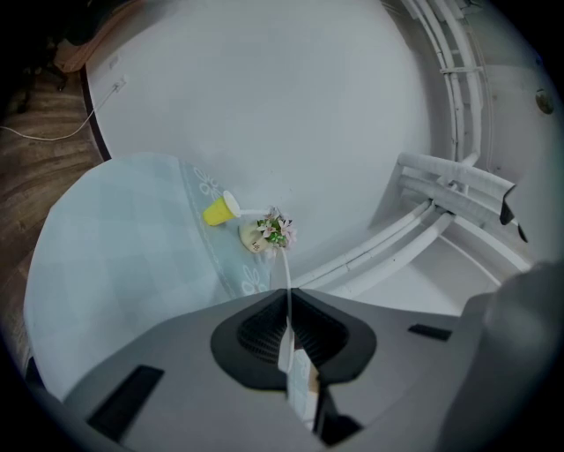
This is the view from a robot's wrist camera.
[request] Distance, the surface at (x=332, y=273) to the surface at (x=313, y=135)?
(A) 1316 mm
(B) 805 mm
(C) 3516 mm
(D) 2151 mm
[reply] (B) 805 mm
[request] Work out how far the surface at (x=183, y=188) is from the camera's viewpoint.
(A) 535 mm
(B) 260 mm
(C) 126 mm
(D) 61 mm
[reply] (B) 260 mm
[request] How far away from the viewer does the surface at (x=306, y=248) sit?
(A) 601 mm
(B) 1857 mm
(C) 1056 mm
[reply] (C) 1056 mm
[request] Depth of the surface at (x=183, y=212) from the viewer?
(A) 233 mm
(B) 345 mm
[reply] (A) 233 mm
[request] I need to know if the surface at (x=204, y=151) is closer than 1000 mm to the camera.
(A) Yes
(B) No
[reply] (A) Yes
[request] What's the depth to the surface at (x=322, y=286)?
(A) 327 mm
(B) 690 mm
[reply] (B) 690 mm
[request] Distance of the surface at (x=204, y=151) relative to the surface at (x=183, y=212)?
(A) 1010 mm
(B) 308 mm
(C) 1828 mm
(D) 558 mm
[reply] (D) 558 mm
